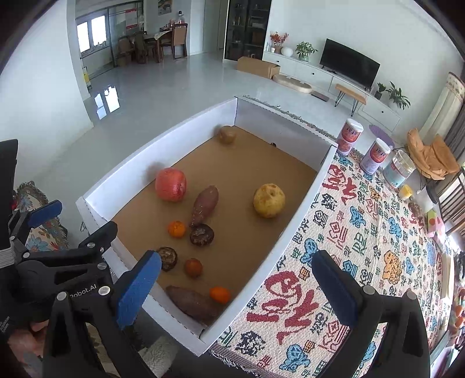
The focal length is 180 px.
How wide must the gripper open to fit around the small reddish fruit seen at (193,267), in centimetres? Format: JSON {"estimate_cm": 3.2}
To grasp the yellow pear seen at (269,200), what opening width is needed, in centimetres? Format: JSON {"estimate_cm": 6.7}
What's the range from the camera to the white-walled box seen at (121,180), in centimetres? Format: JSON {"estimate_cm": 29.5}
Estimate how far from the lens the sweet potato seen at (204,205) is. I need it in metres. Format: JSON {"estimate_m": 0.325}
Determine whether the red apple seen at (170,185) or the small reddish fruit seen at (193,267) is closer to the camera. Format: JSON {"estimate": "small reddish fruit"}
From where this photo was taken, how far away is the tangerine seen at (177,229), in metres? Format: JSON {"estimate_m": 0.305}
